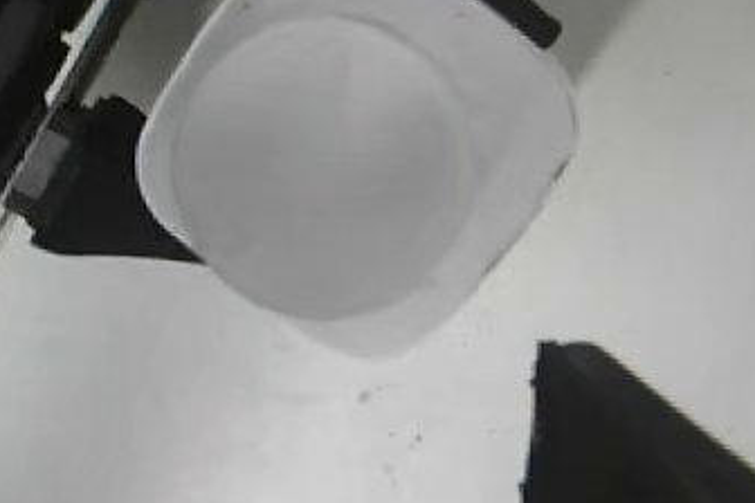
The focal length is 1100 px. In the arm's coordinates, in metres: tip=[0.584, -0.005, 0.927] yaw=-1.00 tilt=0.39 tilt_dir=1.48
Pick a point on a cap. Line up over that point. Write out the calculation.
Cap: pixel (331, 140)
Spot straight below the gripper: (322, 344)
Offset right in the picture ~ 0.001 m
Offset up in the picture ~ 0.028 m
Picture right, in the arm's axes = (cos(yaw), sin(yaw)) = (cos(-1.00), sin(-1.00)) = (0.540, -0.841)
Picture up, in the arm's axes = (-sin(yaw), cos(yaw)) = (0.841, 0.540)
Move = offset right * picture right + offset up * picture up = 0.001 * (0.540, -0.841) + 0.028 * (0.841, 0.540) = (0.024, 0.014) m
Goal = tip + move = (0.584, -0.005) + (0.024, 0.014) = (0.608, 0.009) m
Distance to move = sqrt(0.024**2 + 0.014**2) = 0.028 m
Lined up before moving (within 0.02 m)? 0.028 >= 0.02, so no
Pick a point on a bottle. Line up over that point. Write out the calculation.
Bottle: pixel (520, 165)
Spot straight below the gripper: (322, 344)
Offset right in the picture ~ 0.023 m
Offset up in the picture ~ 0.021 m
Picture right, in the arm's axes = (cos(yaw), sin(yaw)) = (cos(-1.00), sin(-1.00)) = (0.540, -0.841)
Picture up, in the arm's axes = (-sin(yaw), cos(yaw)) = (0.841, 0.540)
Move = offset right * picture right + offset up * picture up = 0.023 * (0.540, -0.841) + 0.021 * (0.841, 0.540) = (0.030, -0.008) m
Goal = tip + move = (0.584, -0.005) + (0.030, -0.008) = (0.614, -0.013) m
Distance to move = sqrt(0.030**2 + (-0.008)**2) = 0.031 m
Lined up before moving (within 0.02 m)? 0.031 >= 0.02, so no
